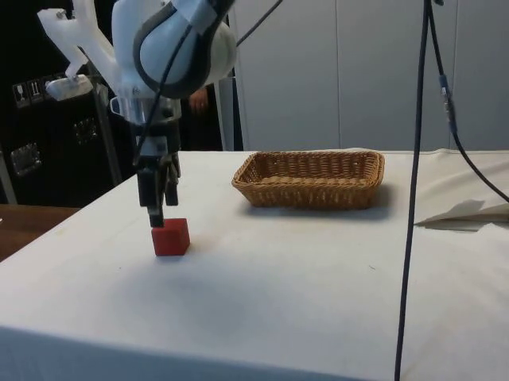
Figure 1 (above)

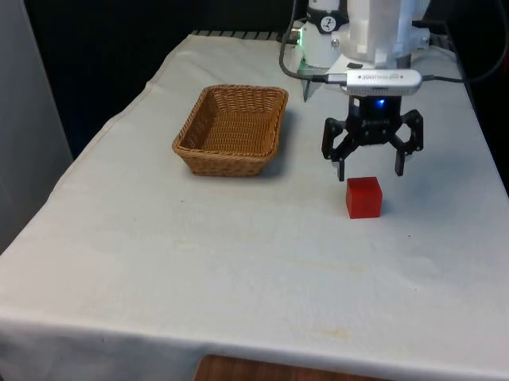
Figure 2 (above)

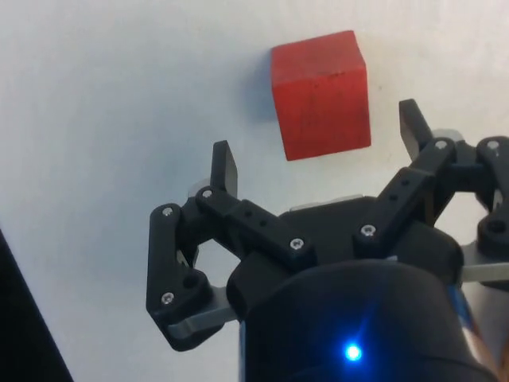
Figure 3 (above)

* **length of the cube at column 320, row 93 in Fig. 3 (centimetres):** 6.7
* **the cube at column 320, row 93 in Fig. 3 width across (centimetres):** 4.8
